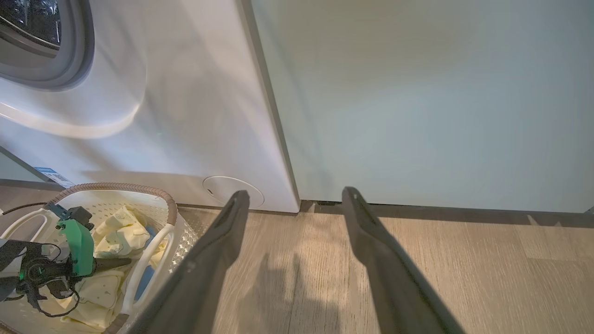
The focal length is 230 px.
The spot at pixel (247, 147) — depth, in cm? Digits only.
29.5
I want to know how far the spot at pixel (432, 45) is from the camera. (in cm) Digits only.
16.7
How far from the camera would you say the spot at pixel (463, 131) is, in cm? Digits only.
22.4
